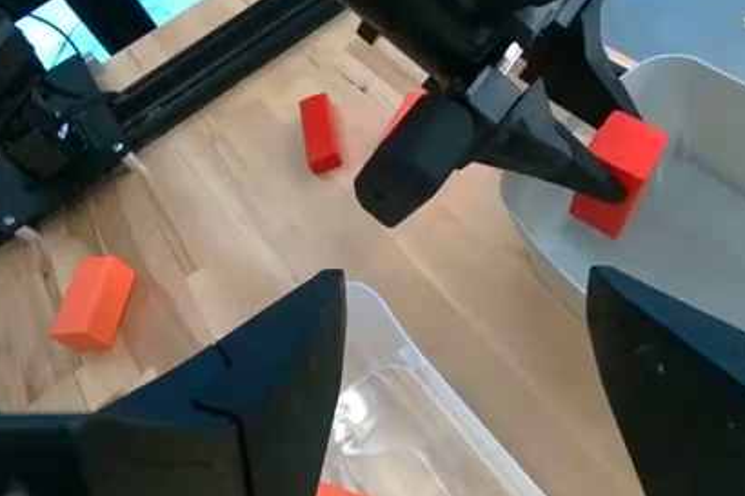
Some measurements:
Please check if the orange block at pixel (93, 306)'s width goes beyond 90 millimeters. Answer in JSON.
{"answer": false}

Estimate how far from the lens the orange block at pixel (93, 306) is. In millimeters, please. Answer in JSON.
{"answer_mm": 405}

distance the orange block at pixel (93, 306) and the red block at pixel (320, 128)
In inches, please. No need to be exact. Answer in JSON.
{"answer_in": 8}

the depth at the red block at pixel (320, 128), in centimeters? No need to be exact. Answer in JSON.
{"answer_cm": 47}

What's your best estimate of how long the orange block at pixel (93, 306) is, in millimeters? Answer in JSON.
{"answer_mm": 67}

